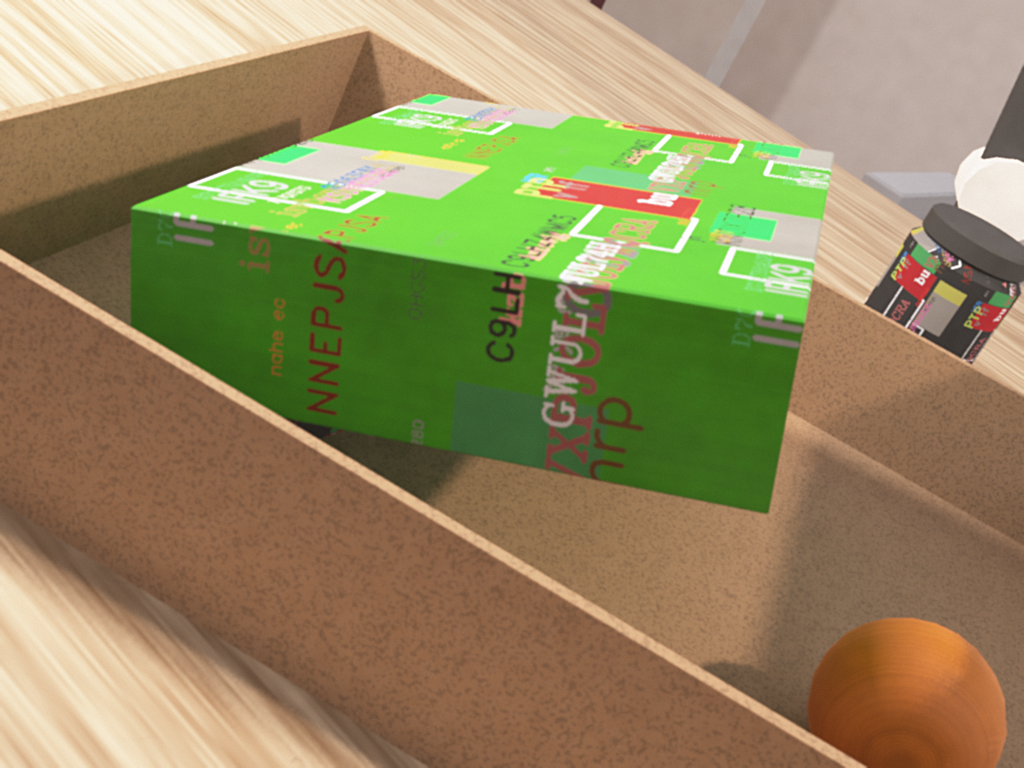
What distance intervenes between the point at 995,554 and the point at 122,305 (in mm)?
457

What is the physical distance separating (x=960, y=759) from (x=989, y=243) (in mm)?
386

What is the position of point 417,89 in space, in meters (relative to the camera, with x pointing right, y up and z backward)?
(-0.052, 0.163, -0.747)

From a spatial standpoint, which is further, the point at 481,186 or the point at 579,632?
the point at 481,186

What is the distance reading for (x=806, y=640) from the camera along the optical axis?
54.8 centimetres

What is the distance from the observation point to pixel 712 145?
61.5cm

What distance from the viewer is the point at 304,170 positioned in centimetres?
47.5

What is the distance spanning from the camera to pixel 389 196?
450mm

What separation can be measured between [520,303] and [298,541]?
93 mm

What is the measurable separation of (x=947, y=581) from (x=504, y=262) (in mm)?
364

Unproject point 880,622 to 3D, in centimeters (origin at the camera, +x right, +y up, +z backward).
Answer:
(12.8, -8.3, -46.9)

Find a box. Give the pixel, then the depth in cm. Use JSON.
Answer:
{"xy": [505, 290], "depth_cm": 38.2}

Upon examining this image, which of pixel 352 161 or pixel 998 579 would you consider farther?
pixel 998 579

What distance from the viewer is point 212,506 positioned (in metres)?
0.391

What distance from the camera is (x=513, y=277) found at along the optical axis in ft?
1.247

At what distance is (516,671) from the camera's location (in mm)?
378

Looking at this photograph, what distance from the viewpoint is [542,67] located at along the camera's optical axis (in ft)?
3.806

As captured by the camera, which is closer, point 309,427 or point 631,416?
point 631,416
